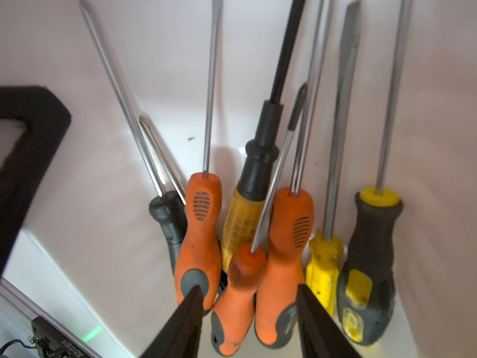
Relative to my fingers, the long-shafted screwdriver seen at (x=366, y=289) is on my right.
The side offset from the fingertips to the big orange screwdriver seen at (x=232, y=314) works out to 14 millimetres to the left.
The camera is separated from the long-shafted screwdriver seen at (x=366, y=289) by 101 millimetres.
Along the gripper's pointing direction, the big orange screwdriver seen at (x=232, y=314) lies ahead of the fingertips by 12 millimetres.
From the hand camera's perspective, the orange-handled screwdriver seen at (x=300, y=219) is offset from the gripper centerline by 24 millimetres up.
In the gripper frame, the big orange screwdriver seen at (x=232, y=314)'s up/down displacement from the approach line is 32 millimetres down.
The off-center distance of the orange-handled screwdriver seen at (x=300, y=219) from the gripper centerline is 23 millimetres to the right.
